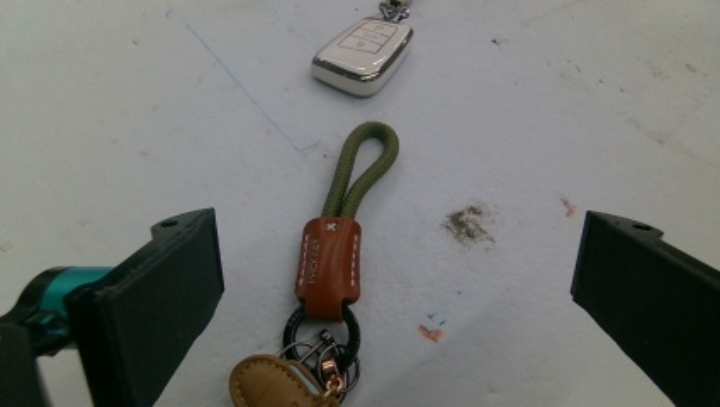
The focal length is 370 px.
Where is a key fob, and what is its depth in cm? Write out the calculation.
Pixel: (362, 56)
Opposite edges: (339, 34), (392, 74)
Size in pixels = √((392 − 339)² + (74 − 34)²) = 66 px
Physical size ≈ 3.9 cm
Distance from the camera = focal length × physical size ÷ size in pixels = 370 × 3.9 ÷ 66 = 21.9 cm
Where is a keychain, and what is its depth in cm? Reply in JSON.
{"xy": [331, 255], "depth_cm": 13.4}
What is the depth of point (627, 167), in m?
0.199
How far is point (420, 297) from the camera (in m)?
0.144
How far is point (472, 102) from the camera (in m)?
0.215
